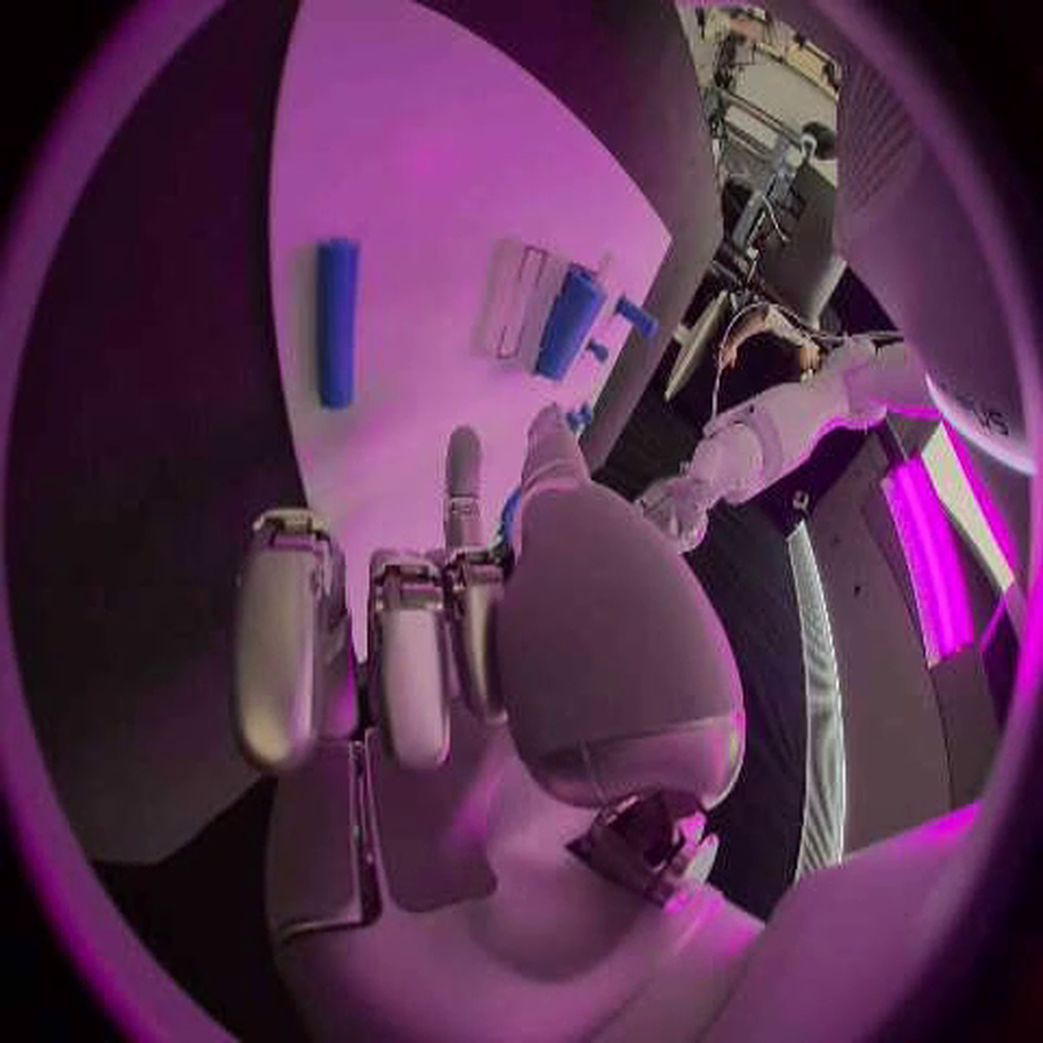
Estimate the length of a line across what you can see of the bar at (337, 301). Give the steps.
True span ~ 4.8 cm
Edge pixels: (337, 240), (337, 407)
Span in pixels = 407 - 240 = 167 px
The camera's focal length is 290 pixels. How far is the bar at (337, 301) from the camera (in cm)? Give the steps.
Distance = focal length * true span / span in pixels = 290 * 4.8 / 167 = 8.3 cm
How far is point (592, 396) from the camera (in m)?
0.363
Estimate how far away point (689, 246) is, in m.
0.324
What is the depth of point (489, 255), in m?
0.123
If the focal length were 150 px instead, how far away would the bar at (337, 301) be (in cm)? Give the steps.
Distance = focal length * true span / span in pixels = 150 * 4.8 / 167 = 4.3 cm
